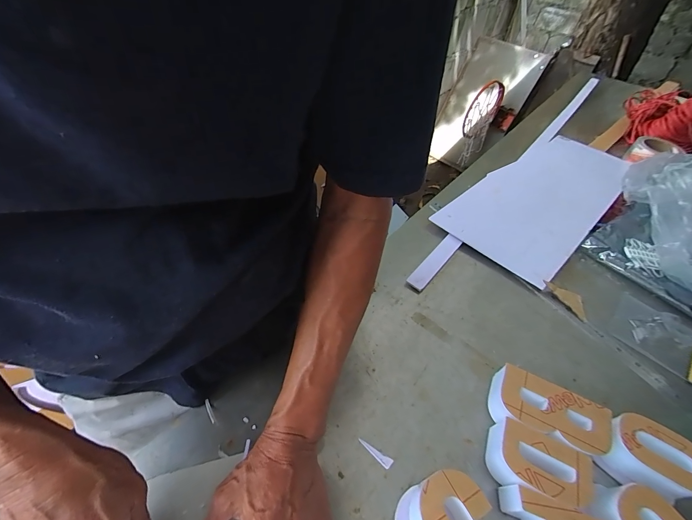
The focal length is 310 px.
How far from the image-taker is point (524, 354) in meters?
0.426

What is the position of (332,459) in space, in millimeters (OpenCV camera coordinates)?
(-15, 211, 332)

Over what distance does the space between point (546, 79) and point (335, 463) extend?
1.924m

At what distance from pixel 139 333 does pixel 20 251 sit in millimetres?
80

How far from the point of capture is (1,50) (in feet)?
0.343

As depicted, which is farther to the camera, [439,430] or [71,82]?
[439,430]

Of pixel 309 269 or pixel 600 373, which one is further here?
pixel 600 373

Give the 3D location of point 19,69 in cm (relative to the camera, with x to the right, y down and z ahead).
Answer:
(-11.4, -6.7, 11.0)

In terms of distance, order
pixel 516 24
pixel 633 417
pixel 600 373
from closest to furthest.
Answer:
pixel 633 417 → pixel 600 373 → pixel 516 24

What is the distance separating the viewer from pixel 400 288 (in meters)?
0.489

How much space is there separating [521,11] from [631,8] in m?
0.825

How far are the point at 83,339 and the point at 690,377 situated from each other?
27.26 inches

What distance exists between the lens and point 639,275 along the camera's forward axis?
1.720ft

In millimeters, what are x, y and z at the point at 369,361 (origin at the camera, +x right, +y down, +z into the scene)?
(30, 132, 406)

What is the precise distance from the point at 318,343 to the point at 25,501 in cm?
21.9

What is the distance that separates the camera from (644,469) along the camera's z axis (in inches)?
12.47

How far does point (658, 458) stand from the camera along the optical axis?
31.2 centimetres

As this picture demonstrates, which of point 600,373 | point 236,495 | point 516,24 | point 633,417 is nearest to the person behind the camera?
point 236,495

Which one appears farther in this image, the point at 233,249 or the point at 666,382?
the point at 666,382

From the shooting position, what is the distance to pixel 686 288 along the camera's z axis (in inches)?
20.36

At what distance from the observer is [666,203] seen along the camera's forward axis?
57.5 cm

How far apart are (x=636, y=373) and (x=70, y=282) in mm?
628

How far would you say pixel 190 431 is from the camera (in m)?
0.344
